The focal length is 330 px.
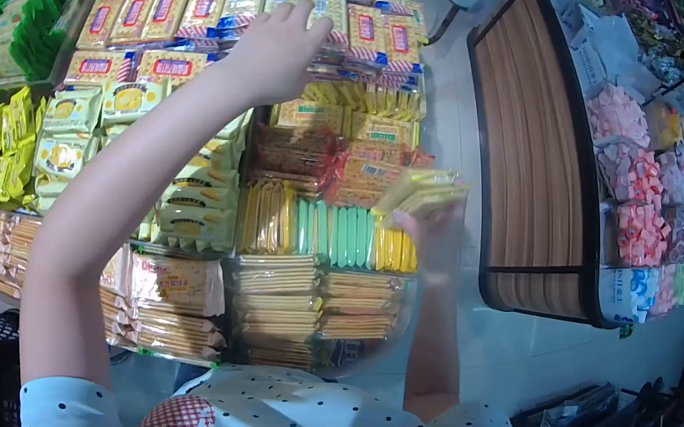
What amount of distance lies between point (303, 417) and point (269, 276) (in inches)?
9.18

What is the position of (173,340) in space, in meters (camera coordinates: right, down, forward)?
(-0.234, 0.187, 0.400)

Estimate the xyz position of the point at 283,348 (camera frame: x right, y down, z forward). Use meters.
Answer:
(-0.090, 0.223, 0.502)

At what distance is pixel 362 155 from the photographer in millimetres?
520

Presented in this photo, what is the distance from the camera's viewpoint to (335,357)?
566 millimetres

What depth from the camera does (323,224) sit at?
0.53 m

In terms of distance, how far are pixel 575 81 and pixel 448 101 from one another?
768mm

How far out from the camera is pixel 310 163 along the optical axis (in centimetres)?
49.9

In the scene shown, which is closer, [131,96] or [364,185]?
[131,96]

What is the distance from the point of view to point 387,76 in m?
0.48

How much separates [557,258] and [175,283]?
1.24 metres

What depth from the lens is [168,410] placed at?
0.21m

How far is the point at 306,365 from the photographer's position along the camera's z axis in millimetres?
512

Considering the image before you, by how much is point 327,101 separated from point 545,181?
3.469 ft

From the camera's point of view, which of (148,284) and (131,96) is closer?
(131,96)

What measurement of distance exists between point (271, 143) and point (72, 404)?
0.43 m

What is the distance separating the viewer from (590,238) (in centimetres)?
89.0

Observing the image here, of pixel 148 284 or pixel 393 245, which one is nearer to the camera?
pixel 148 284

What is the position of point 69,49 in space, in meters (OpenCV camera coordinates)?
(-0.412, -0.251, 0.326)

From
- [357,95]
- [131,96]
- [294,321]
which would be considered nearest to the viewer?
[131,96]

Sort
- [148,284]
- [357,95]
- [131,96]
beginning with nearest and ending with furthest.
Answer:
[131,96] < [148,284] < [357,95]

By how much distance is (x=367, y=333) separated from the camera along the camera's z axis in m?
0.53

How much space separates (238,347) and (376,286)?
24.8 cm
